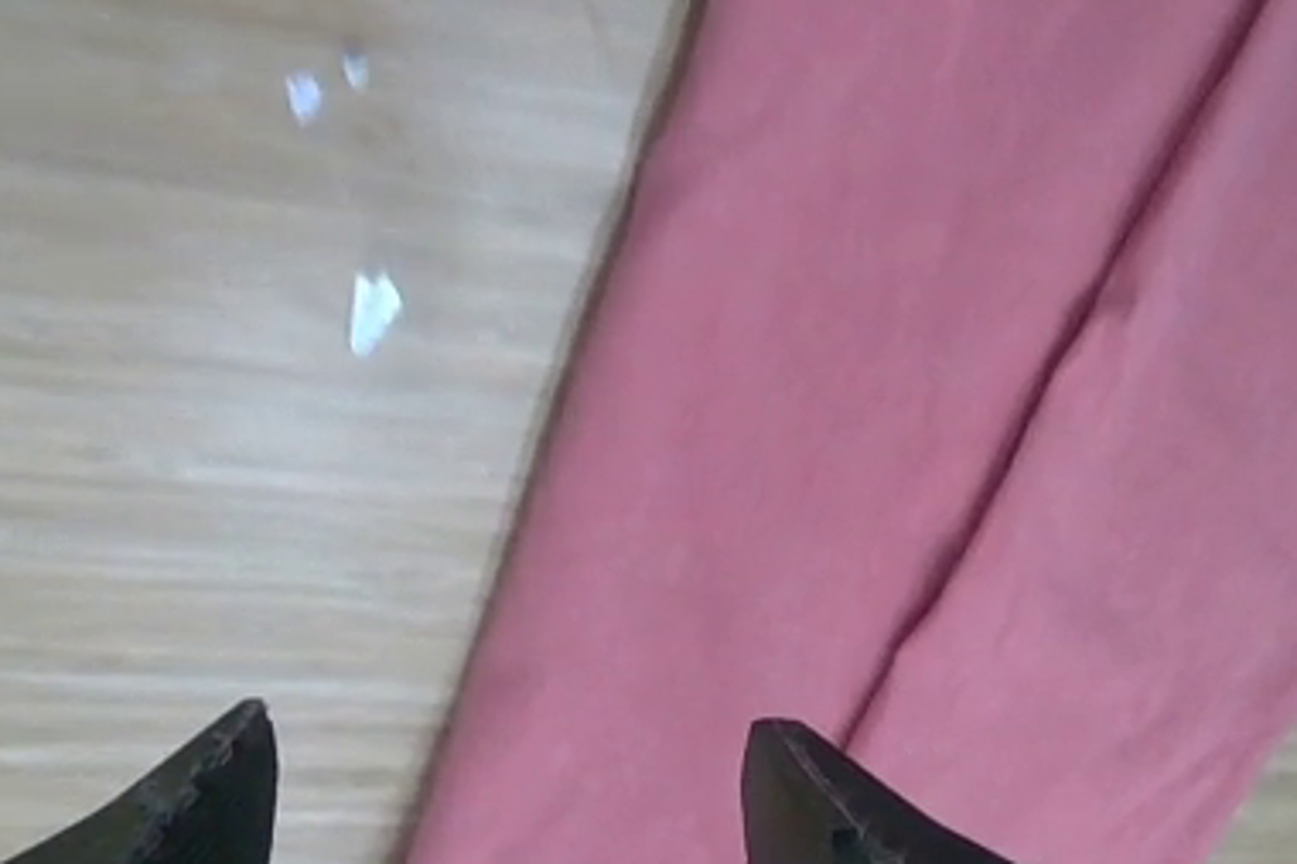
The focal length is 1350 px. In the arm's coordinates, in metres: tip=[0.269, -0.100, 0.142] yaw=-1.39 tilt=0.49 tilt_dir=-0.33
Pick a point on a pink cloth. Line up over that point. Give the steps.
Pink cloth: pixel (1141, 165)
Where the gripper would land: (359, 375)
Error right in the image ≈ 0.168 m
Error up in the image ≈ 0.034 m
Image right, in the arm's axes = (cos(yaw), sin(yaw)) = (cos(-1.39), sin(-1.39)) = (0.180, -0.984)
Image up, in the arm's axes = (-sin(yaw), cos(yaw)) = (0.984, 0.180)
Move = error right × image right + error up × image up = 0.168 × (0.180, -0.984) + 0.034 × (0.984, 0.180) = (0.064, -0.159) m
Goal = tip + move = (0.269, -0.100) + (0.064, -0.159) = (0.333, -0.259) m
Distance to move = √(0.064² + (-0.159)²) = 0.171 m
Lined up already (within 0.02 m)? 0.171 ≥ 0.02, so no
